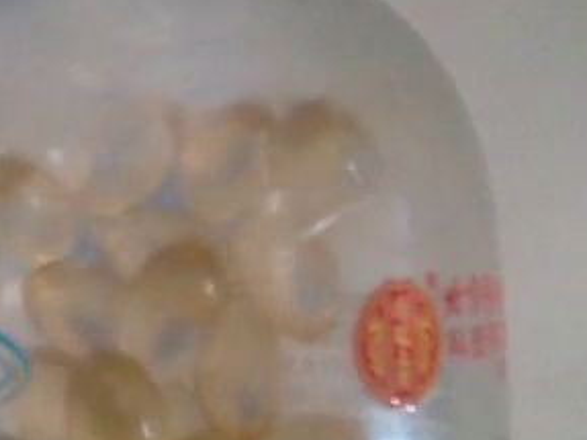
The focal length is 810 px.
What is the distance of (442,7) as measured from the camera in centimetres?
25.4

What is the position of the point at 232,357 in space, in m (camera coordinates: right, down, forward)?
(-0.004, 0.010, 0.058)

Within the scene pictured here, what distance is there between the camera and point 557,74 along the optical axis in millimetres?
245

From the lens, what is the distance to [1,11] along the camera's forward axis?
2.76 inches

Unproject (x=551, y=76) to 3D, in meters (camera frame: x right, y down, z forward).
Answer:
(0.071, -0.040, 0.244)

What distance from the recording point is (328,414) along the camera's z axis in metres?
0.058

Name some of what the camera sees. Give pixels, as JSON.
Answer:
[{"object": "clear vial", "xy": [152, 346]}]

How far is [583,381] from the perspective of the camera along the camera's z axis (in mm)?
211

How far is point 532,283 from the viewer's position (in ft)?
0.724

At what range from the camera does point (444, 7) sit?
0.254m

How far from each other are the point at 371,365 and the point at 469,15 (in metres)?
0.210

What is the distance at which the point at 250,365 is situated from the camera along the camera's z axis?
2.27 inches
